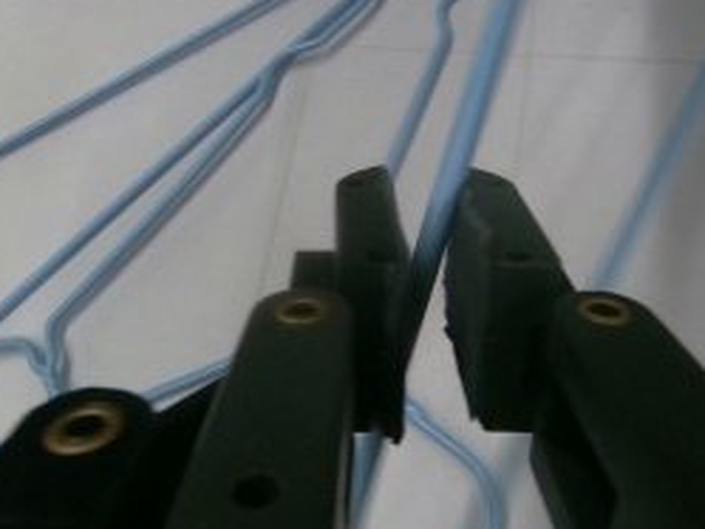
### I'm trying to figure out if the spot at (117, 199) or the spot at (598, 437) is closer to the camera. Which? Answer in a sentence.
Out of the spot at (117, 199) and the spot at (598, 437), closest to the camera is the spot at (598, 437).

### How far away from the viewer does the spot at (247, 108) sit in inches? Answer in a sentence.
Measured from the camera, the spot at (247, 108) is 10.6 inches away.

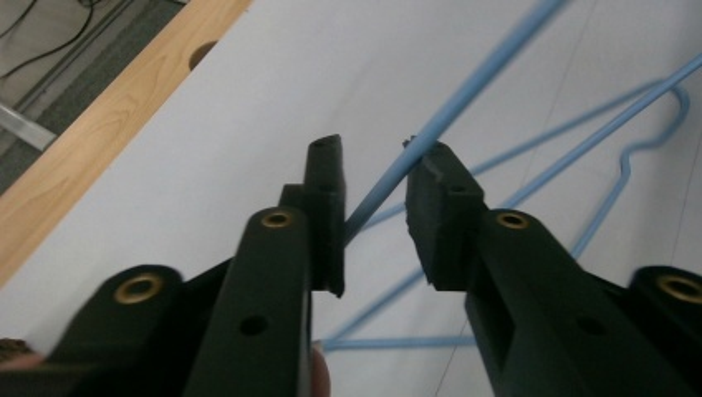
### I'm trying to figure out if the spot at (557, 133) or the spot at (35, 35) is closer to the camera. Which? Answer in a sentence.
Out of the spot at (557, 133) and the spot at (35, 35), closest to the camera is the spot at (557, 133).

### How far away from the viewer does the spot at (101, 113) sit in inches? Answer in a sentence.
Measured from the camera, the spot at (101, 113) is 13.9 inches away.

